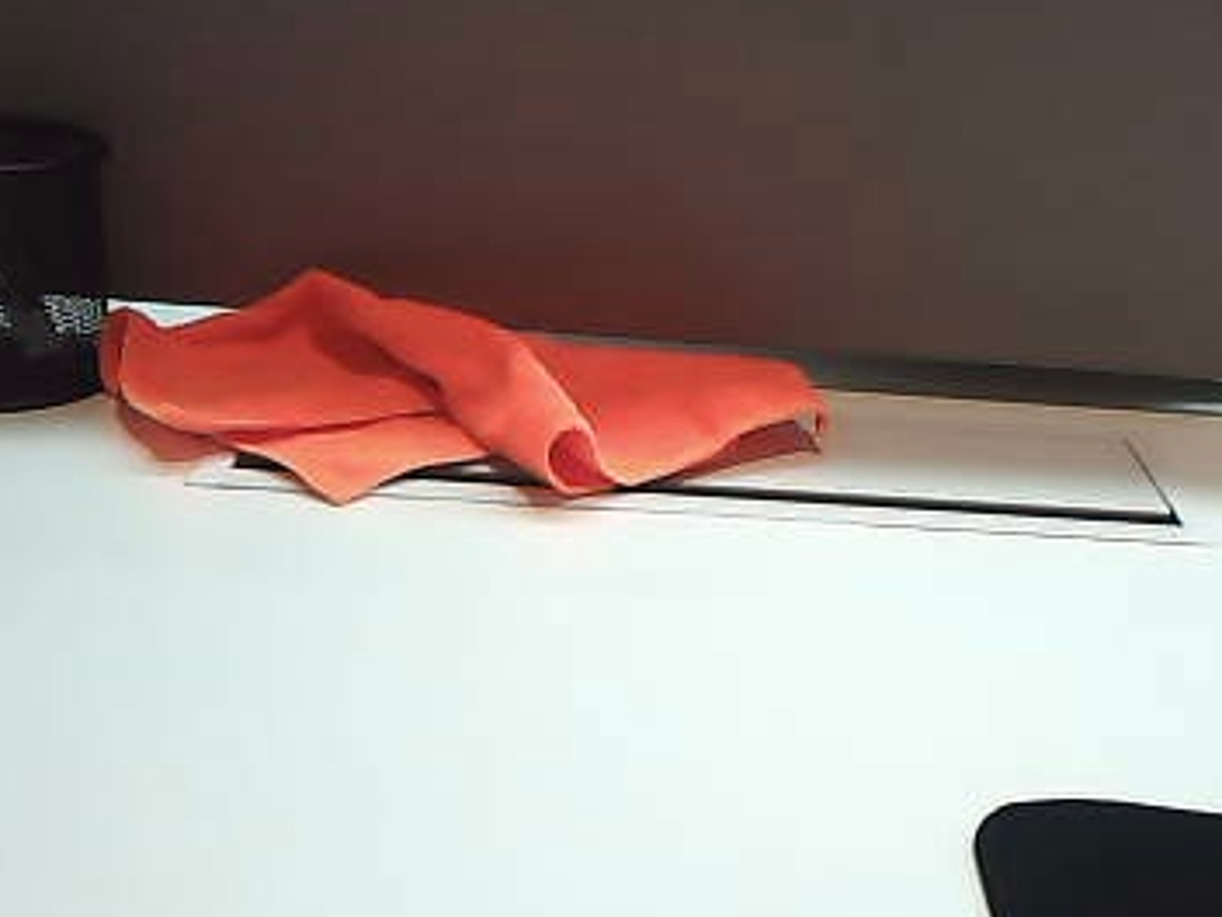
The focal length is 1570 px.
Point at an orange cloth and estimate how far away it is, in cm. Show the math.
Location: (328, 376)
Edge pixels: (102, 342), (708, 461)
Size in the image = sqrt((708 - 102)**2 + (461 - 342)**2) = 618 px
True size ~ 24.9 cm
Distance from the camera = focal length * true size / size in the image = 1570 * 24.9 / 618 = 63.3 cm
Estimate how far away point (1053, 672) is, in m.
0.514
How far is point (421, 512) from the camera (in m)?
0.580
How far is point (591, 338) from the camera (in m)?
0.720
